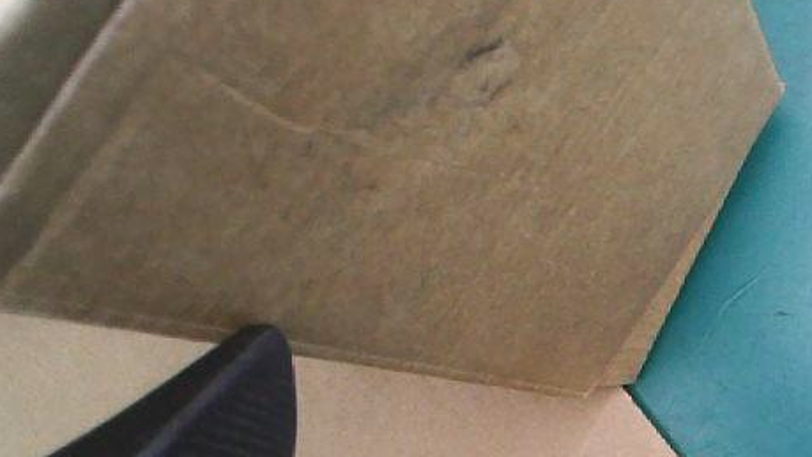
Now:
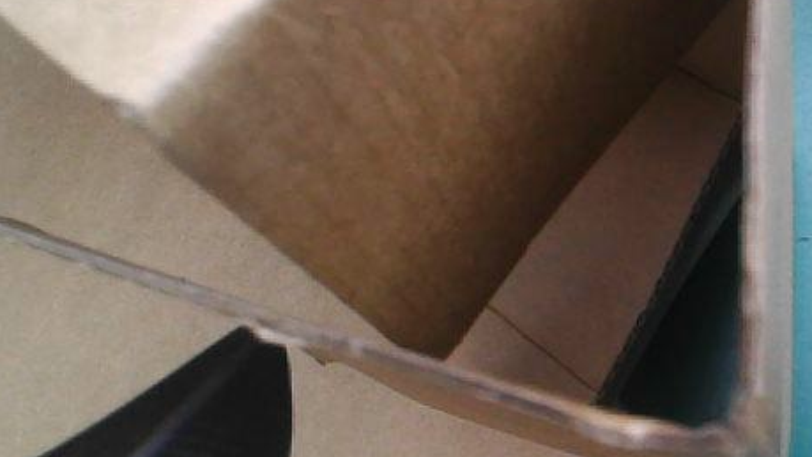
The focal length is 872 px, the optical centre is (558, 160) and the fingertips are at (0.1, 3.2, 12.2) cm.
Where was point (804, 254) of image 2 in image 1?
[782, 329]
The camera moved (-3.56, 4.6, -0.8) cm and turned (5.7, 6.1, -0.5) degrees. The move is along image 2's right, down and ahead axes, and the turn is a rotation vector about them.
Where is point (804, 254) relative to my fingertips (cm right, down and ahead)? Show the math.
In image 1: (782, 329)
Lens distortion: small
With the camera's turn undone = (782, 329) rotated by (-5.7, -6.1, 0.5) degrees = (688, 418)
Shift in y = 418 - 254 = 164 px
Pixels from centre = 418 - 160 = 258 px
Depth = (focal length · move down - pixels from centre · move ahead) / shift = (872 · 4.6 - 258 · (-0.8)) / 164 = (4011.2 - (-206.4)) / 164 = 4217.6 / 164 = 25.7 cm
Right of the camera = (x - centre x) · depth / focal length = (804 - 558) · 25.7 / 872 = 7.3 cm
Down from the camera = (y - centre y) · depth / focal length = (254 - 160) · 25.7 / 872 = 2.8 cm
Offset = (right, down, depth) - fingertips = (7.3, 2.8, 25.7) - (0.1, 3.2, 12.2) = (7.2, -0.4, 13.5) cm
If I closed now, would that point be between the fingertips? no
